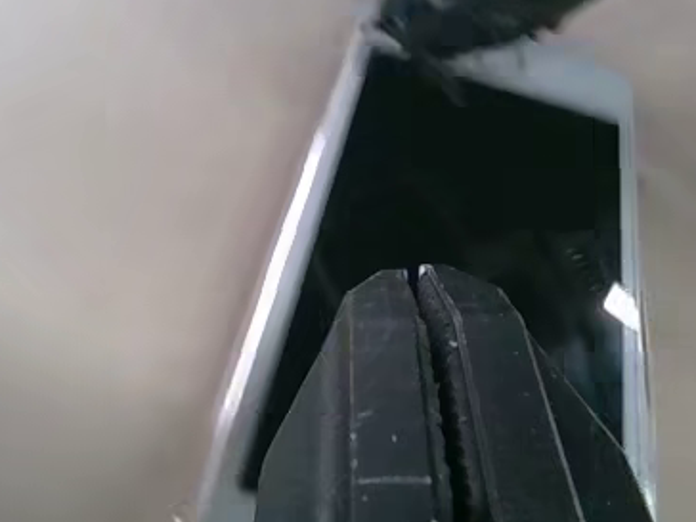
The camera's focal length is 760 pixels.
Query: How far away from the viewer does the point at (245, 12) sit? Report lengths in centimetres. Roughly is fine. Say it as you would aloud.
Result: seventeen centimetres
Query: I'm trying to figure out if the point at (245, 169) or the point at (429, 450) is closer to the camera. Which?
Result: the point at (429, 450)
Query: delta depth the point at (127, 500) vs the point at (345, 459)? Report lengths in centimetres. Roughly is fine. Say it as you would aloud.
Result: three centimetres
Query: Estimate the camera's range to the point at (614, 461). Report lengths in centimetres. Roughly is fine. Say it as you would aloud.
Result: six centimetres
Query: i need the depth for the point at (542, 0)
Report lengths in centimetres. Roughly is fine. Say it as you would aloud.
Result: twelve centimetres
